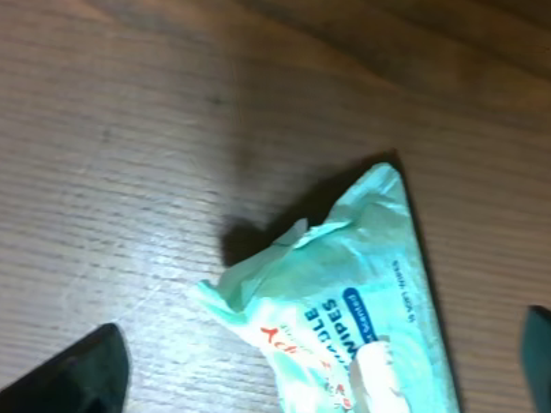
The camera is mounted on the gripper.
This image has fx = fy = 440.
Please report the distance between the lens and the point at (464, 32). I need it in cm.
14.2 cm from the camera.
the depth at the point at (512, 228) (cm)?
It's roughly 15.8 cm from the lens.
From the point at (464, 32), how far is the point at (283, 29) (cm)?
They're about 6.1 cm apart.
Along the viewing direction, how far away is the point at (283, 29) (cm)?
14.3 cm from the camera.
